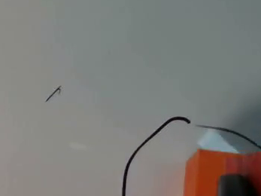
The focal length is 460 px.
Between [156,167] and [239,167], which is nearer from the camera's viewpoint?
[239,167]

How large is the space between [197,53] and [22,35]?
0.386 ft

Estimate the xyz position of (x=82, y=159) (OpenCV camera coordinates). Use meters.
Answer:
(-0.029, 0.038, 0.292)

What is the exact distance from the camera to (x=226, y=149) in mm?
296

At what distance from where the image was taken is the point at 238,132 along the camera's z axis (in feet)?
0.982

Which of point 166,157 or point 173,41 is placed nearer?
point 166,157

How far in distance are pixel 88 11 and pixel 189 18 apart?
7.0 cm

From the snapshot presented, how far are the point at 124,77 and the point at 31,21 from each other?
73 mm

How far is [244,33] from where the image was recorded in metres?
0.319

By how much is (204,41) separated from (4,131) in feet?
0.469

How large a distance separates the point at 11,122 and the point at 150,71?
9.4cm

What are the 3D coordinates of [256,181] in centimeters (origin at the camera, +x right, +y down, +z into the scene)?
(2.9, 2.0, 10.7)

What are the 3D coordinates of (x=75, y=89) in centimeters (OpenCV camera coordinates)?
(-3.5, -0.6, 30.4)

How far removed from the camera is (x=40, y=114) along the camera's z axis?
0.983 feet

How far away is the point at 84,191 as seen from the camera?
28.7 cm

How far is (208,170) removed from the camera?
9.36 inches

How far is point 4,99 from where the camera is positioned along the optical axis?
302 millimetres

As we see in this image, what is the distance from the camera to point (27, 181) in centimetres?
28.9

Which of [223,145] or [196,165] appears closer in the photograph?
[196,165]

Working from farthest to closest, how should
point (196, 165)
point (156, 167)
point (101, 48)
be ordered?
1. point (101, 48)
2. point (156, 167)
3. point (196, 165)

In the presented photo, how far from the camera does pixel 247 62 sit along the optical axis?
0.313m

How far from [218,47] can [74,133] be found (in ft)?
0.372

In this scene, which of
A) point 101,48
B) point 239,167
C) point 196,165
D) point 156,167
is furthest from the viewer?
point 101,48
